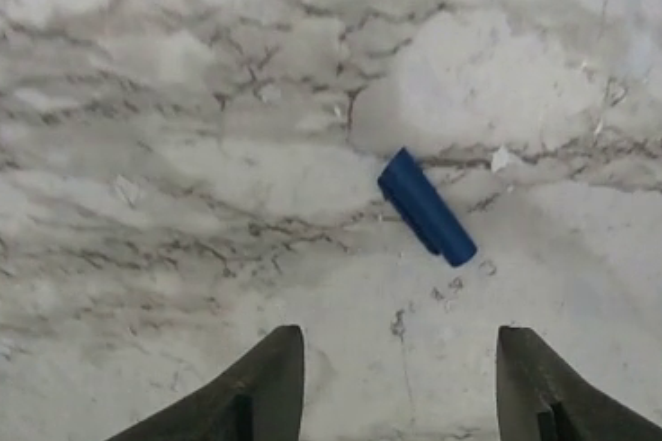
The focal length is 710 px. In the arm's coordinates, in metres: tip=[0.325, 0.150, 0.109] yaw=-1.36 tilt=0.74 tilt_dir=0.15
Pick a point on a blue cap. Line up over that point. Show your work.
Blue cap: pixel (427, 206)
Where the gripper would land: (393, 267)
Gap right in the image ≈ 0.011 m
Gap up in the image ≈ 0.021 m
Image right, in the arm's axes = (cos(yaw), sin(yaw)) = (cos(-1.36), sin(-1.36)) = (0.209, -0.978)
Image up, in the arm's axes = (-sin(yaw), cos(yaw)) = (0.978, 0.209)
Move = gap right × image right + gap up × image up = 0.011 × (0.209, -0.978) + 0.021 × (0.978, 0.209) = (0.023, -0.006) m
New position = tip + move = (0.325, 0.150) + (0.023, -0.006) = (0.348, 0.144) m
Distance to move = √(0.023² + (-0.006)²) = 0.024 m
Lined up to begin with (within 0.02 m)? 0.024 ≥ 0.02, so no
